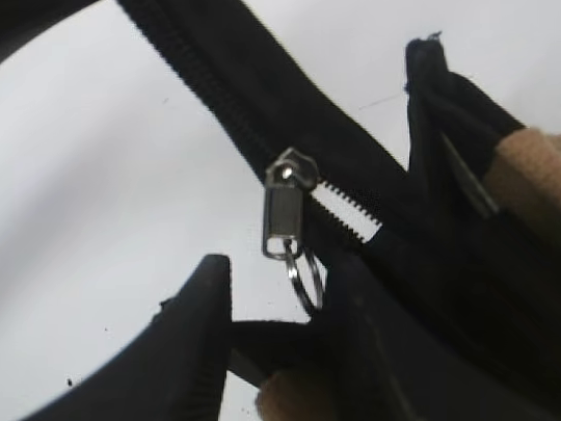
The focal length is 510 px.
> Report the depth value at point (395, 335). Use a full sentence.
The estimated depth of point (395, 335) from the camera is 8.4 cm.
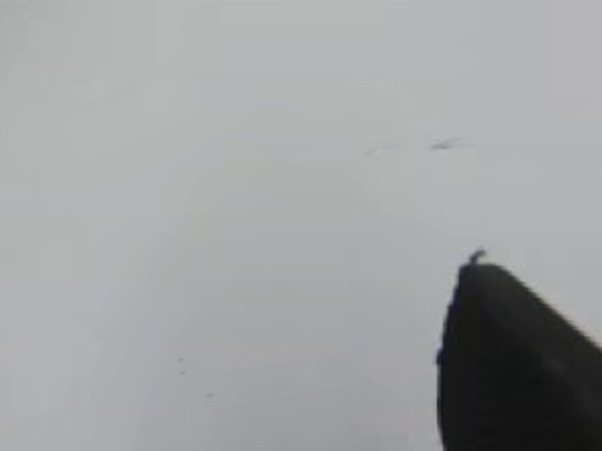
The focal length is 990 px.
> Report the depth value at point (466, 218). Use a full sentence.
The estimated depth of point (466, 218) from the camera is 41.4 cm.
